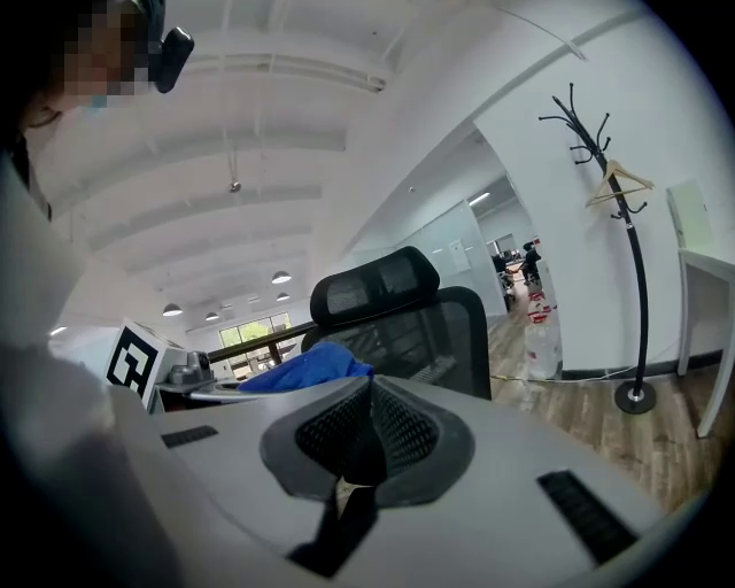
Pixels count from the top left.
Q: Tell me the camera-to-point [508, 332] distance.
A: Roughly 2.13 m
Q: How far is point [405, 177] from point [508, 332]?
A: Roughly 2.49 m
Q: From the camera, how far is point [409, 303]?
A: Roughly 0.45 m
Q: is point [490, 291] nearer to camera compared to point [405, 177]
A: No
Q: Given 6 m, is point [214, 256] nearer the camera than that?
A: Yes
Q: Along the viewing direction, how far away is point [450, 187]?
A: Roughly 3.04 m
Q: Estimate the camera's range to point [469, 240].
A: Roughly 3.17 m
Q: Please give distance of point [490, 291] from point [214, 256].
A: Roughly 6.49 m
